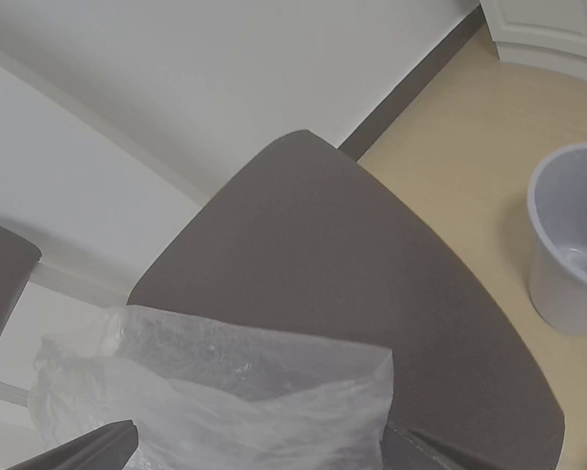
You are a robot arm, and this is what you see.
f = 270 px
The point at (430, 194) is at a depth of 69.4 cm.
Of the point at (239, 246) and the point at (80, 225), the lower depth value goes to the point at (239, 246).
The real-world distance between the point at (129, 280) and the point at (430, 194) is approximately 73.2 cm.
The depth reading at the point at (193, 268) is 27.8 cm.
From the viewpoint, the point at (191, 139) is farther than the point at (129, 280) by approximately 22.0 cm.
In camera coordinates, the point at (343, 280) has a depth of 16.7 cm.
